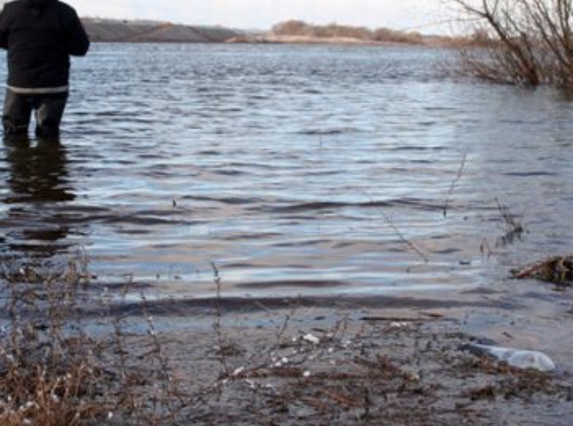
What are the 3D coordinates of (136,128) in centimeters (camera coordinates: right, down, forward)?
(-253, -144, 1667)

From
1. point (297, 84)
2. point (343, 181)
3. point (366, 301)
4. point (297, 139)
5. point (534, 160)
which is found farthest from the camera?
point (297, 84)

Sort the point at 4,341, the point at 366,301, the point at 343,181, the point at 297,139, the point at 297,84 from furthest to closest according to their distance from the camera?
the point at 297,84 > the point at 297,139 > the point at 343,181 > the point at 366,301 > the point at 4,341

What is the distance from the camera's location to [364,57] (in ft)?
247

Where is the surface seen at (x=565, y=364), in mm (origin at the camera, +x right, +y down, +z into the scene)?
(1281, 700, 4398)

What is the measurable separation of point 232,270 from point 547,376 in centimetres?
272

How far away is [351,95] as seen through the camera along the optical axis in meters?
27.8

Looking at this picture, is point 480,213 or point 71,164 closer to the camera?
point 480,213

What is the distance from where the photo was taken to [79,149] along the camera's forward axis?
1306 cm

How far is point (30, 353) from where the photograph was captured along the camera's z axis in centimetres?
451

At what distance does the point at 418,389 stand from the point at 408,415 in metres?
0.28

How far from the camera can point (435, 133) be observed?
16598 millimetres

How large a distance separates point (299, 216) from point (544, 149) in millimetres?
6668

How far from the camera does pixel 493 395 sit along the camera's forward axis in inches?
157

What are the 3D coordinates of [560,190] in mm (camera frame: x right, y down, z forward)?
(2917, -239, 10122)

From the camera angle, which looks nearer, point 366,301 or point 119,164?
point 366,301

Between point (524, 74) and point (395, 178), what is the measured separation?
2016cm

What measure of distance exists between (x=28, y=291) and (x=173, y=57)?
60.1 meters

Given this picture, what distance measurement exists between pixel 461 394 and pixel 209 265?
2.91 m

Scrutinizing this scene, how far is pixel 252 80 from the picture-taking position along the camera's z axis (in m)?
35.8

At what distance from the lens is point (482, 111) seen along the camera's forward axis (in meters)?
21.2

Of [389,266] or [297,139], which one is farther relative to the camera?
[297,139]

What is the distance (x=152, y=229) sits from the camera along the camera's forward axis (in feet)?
25.9
